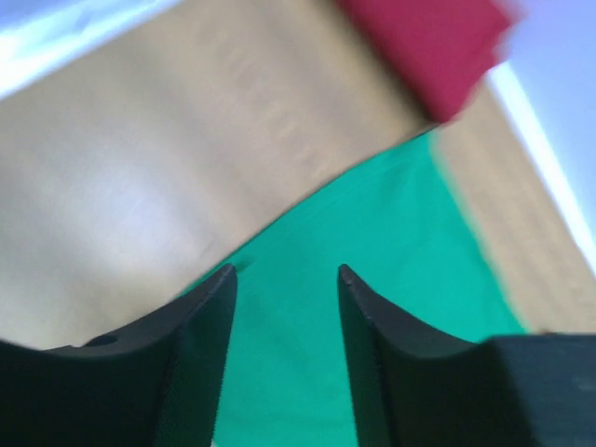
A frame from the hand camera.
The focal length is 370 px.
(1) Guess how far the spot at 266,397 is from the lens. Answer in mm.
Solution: About 312mm
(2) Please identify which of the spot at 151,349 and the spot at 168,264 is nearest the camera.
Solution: The spot at 151,349
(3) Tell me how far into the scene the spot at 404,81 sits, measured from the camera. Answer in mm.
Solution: About 381mm
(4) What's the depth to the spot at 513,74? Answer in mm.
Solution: About 506mm
